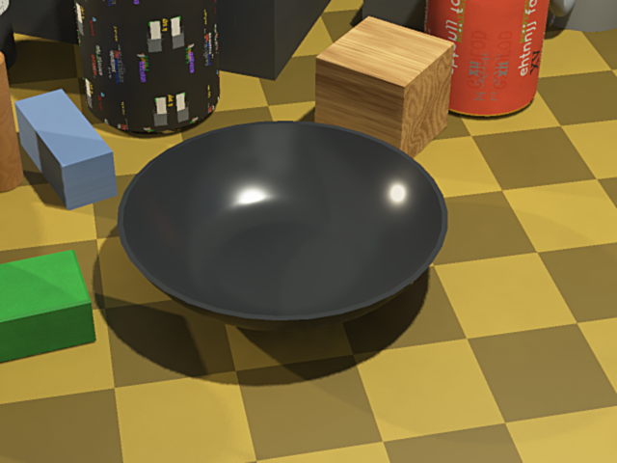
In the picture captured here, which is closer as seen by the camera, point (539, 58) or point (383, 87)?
point (383, 87)

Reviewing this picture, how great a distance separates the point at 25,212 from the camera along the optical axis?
688mm

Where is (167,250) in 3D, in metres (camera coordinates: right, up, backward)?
(-0.073, -0.010, -0.640)

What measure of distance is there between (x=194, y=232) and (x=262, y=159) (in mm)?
62

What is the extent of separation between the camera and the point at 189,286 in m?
0.625

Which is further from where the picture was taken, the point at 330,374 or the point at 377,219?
the point at 377,219

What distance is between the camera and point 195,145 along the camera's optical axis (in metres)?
0.676

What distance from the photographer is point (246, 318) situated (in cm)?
56.2

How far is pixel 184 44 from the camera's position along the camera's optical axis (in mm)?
716

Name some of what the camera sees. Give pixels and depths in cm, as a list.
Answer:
- bowl (282, 224): 67.5 cm

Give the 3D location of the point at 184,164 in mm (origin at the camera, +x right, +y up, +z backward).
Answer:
(-67, 36, -672)

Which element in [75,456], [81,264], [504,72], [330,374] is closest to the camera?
[75,456]

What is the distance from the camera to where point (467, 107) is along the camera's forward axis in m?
0.761

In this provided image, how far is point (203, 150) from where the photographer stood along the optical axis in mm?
679

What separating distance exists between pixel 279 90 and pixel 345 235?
16.2 cm

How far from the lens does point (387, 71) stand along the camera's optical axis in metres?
0.697

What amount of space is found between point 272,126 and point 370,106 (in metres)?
0.060

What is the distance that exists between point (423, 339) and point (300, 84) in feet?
0.817
